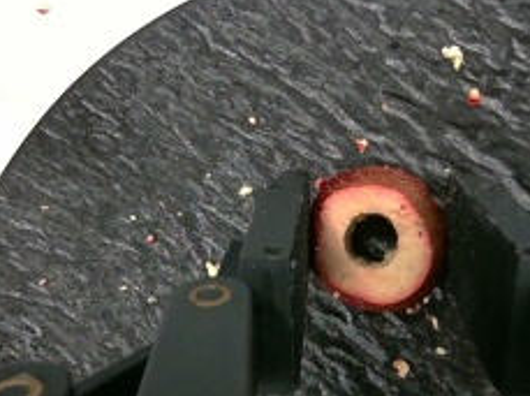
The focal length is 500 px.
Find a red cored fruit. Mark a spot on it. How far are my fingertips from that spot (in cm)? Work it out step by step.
Where the fingertips would meet: pixel (374, 205), depth ≈ 11.2 cm
Red cored fruit: pixel (380, 235), depth ≈ 9.2 cm
Ahead = object depth - fingertip depth = 9.2 - 11.2 = -2.0 cm
Right of the fingertips ≈ 0.0 cm
Down from the fingertips ≈ 0.4 cm
Straight-line distance = √(ahead² + right² + down²) = √((-2.0)² + 0.0² + 0.4²) = 2.0 cm
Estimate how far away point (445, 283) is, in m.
0.113
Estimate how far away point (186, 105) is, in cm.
12.7
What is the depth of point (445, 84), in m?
0.114
